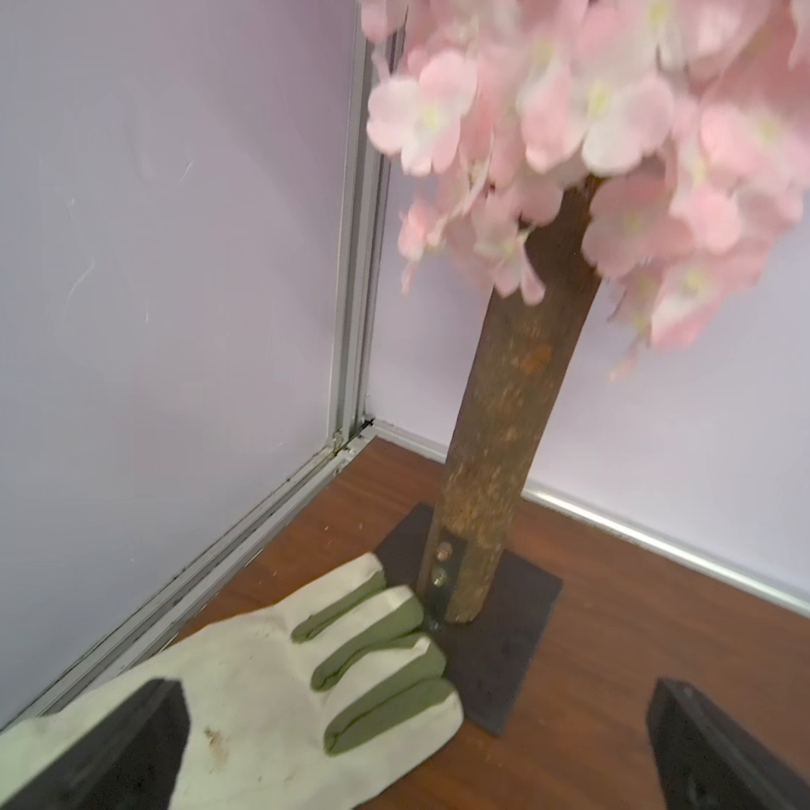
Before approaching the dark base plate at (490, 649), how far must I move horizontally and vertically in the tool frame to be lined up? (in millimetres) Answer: 56 mm to the right, 206 mm down
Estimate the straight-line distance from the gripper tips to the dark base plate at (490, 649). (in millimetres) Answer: 276 mm
